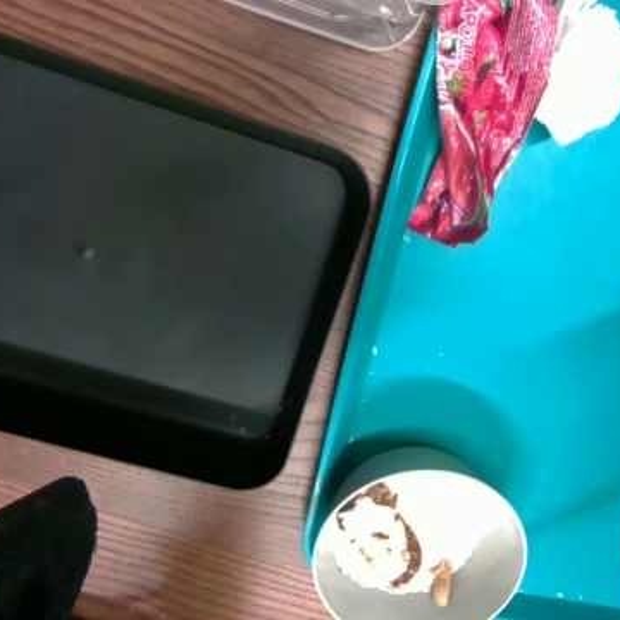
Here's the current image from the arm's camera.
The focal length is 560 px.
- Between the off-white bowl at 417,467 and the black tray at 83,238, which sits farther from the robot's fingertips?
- The black tray.
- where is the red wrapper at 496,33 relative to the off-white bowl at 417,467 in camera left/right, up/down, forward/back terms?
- 3.1 cm to the right, then 21.3 cm up, then 5.6 cm back.
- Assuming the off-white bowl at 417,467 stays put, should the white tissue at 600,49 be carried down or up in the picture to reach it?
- Down.
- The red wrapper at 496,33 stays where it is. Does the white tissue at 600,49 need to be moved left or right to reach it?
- Left.
